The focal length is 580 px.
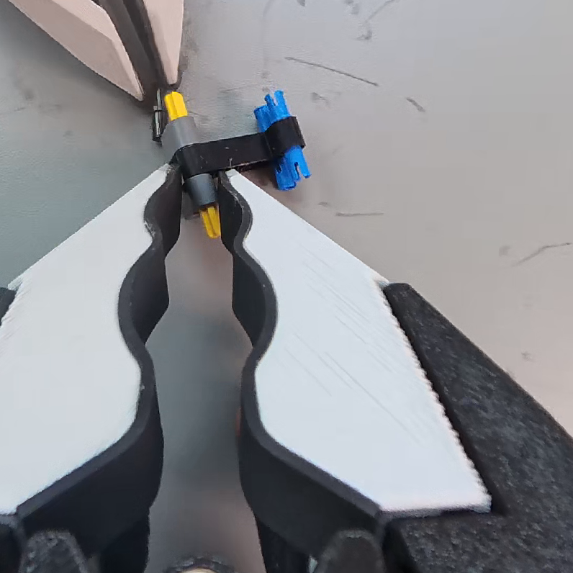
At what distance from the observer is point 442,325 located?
9.4cm

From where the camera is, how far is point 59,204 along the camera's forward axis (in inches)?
5.94

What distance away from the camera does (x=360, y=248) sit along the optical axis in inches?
6.31

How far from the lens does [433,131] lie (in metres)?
0.17

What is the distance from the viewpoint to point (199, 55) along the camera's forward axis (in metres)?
0.16

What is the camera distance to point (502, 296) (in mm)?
164

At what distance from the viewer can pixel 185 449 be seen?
151 millimetres

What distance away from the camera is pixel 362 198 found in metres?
0.16

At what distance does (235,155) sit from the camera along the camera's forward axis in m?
0.15
